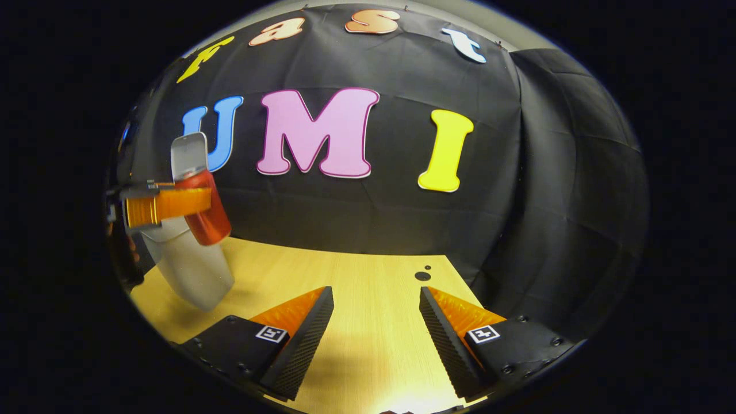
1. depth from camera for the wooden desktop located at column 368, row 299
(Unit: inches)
18.1 inches.
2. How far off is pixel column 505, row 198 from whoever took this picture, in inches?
23.3 inches.
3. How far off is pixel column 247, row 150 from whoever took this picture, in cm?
45.4 centimeters.
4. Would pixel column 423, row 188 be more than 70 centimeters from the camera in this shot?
No.
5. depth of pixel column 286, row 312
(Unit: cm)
9.5 centimeters.
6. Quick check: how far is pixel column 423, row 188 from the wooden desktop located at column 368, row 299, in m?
0.408 meters.
